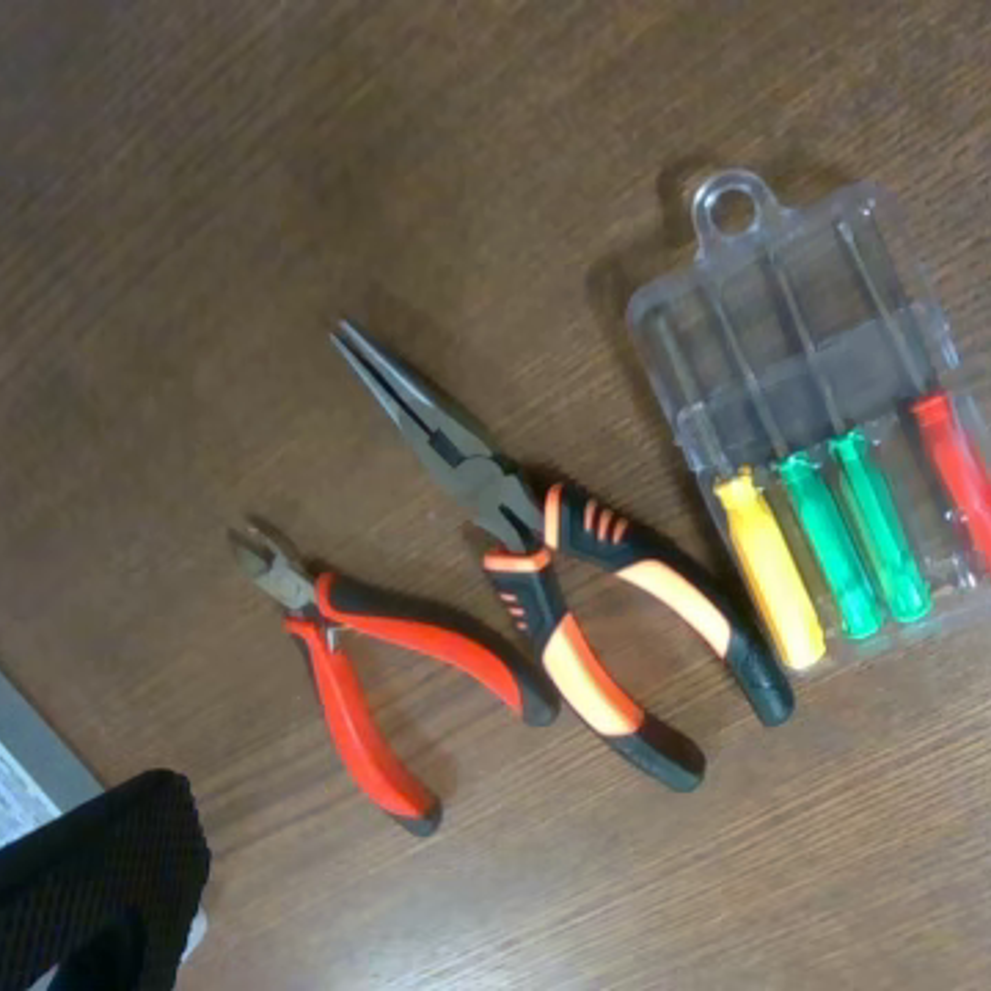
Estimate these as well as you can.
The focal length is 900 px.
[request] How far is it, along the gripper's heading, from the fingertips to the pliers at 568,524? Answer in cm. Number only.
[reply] 14.9
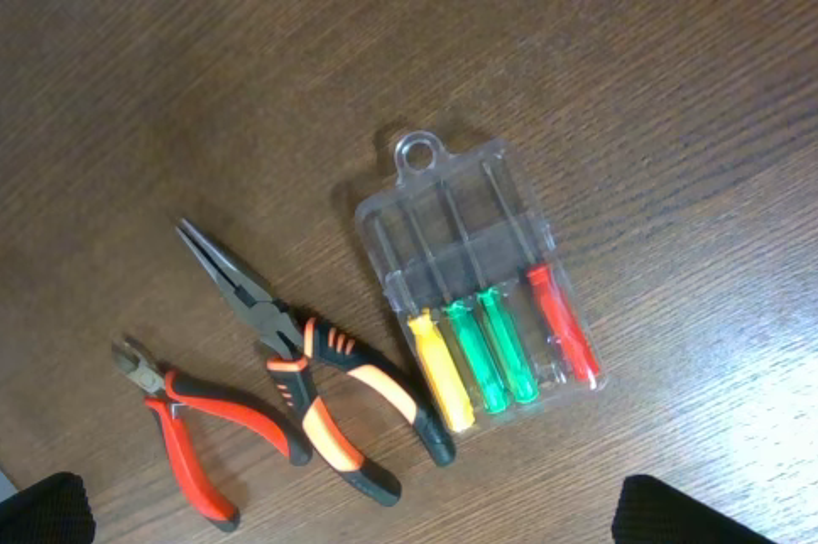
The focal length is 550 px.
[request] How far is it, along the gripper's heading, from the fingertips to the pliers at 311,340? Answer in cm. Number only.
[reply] 14.9
